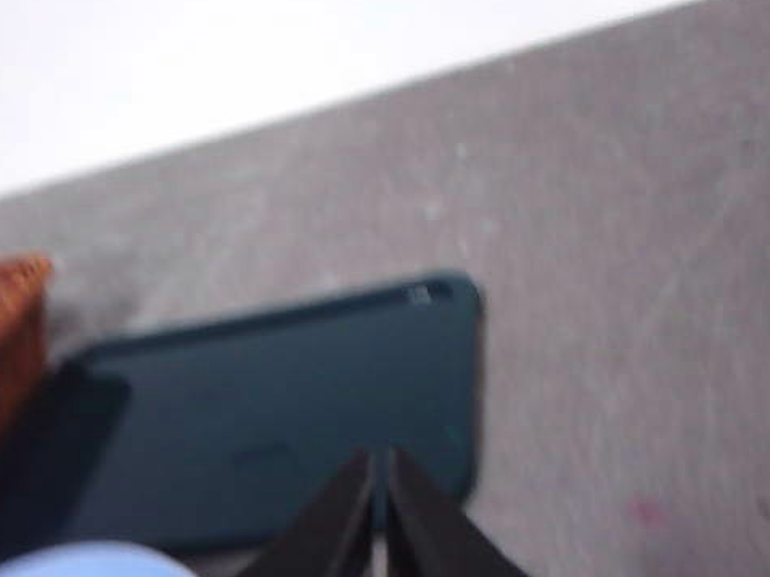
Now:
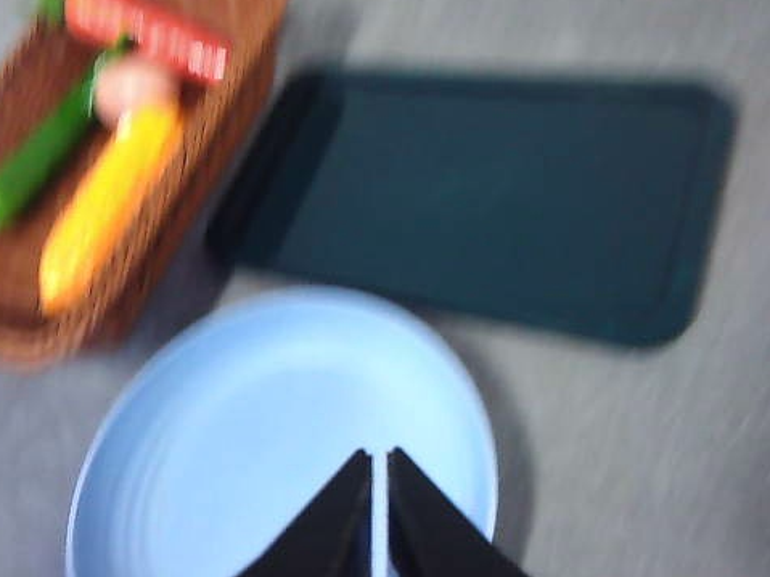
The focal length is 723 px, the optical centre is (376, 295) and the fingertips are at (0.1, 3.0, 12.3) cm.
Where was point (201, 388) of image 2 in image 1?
out of view
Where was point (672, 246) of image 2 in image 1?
[445, 409]
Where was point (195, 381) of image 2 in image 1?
out of view
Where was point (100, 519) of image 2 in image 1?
out of view
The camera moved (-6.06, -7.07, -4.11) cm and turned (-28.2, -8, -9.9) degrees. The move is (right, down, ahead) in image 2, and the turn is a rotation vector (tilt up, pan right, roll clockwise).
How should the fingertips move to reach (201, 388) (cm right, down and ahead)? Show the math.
Same point in image 1: out of view, so can't triangulate
Estimated depth ≈ 37.5 cm
Right of the camera = (x − centre x) × depth / focal length = (201 − 376) × 37.5 / 723 = -9.1 cm
Down from the camera = (y − centre y) × depth / focal length = (388 − 295) × 37.5 / 723 = 4.8 cm
From the fingertips = (right, down, depth) − fingertips = (-9.1, 4.8, 37.5) − (0.1, 3.0, 12.3) = (-9.2, 1.8, 25.2) cm
Between the fingers? no
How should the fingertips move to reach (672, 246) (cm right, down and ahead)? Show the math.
Same point in image 1: (445, 409)
Lens distortion: small
Without the rotation = (445, 409) rotated by (28.2, 8, 9.9) degrees = (566, 63)
Shift in y = 63 − 246 = -183 px
Pixels from centre = 63 − 295 = -232 px
Depth = (focal length × move down − pixels from centre × move ahead) / shift = (723 × (-7.07) − (-232) × (-4.11)) / (-183) = (-5111.61 − 953.52) / (-183) = -6065.13 / (-183) = 33.1 cm
Right of the camera = (x − centre x) × depth / focal length = (672 − 376) × 33.1 / 723 = 13.6 cm
Down from the camera = (y − centre y) × depth / focal length = (246 − 295) × 33.1 / 723 = -2.2 cm
From the fingertips = (right, down, depth) − fingertips = (13.6, -2.2, 33.1) − (0.1, 3.0, 12.3) = (13.5, -5.2, 20.8) cm
Between the fingers? no
